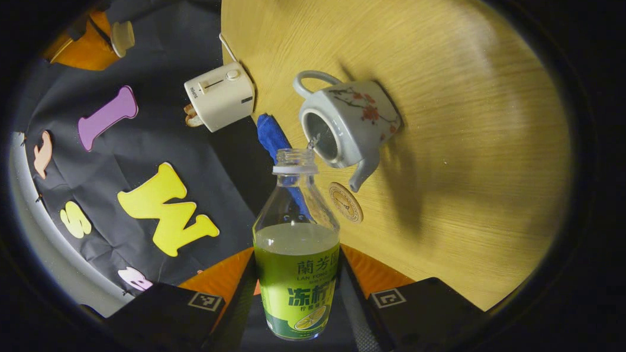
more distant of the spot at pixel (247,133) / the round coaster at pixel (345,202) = spot at pixel (247,133)
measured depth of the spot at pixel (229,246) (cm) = 58.9
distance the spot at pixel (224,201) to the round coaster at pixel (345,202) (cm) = 43.4
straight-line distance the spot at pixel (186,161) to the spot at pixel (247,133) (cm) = 22.8
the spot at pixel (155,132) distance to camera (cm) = 44.8
